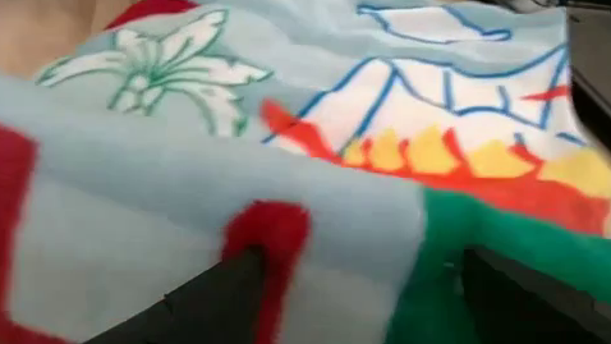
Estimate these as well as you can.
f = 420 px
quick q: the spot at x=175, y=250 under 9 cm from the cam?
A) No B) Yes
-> A) No
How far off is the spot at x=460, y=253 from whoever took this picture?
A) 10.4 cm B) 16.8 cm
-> A) 10.4 cm
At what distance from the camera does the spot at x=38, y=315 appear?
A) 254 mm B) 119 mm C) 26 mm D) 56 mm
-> B) 119 mm
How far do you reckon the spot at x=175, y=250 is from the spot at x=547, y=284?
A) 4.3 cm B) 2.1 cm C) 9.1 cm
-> C) 9.1 cm
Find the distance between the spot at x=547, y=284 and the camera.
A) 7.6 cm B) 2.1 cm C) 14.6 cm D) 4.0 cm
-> A) 7.6 cm
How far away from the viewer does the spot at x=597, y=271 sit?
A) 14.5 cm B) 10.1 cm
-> B) 10.1 cm
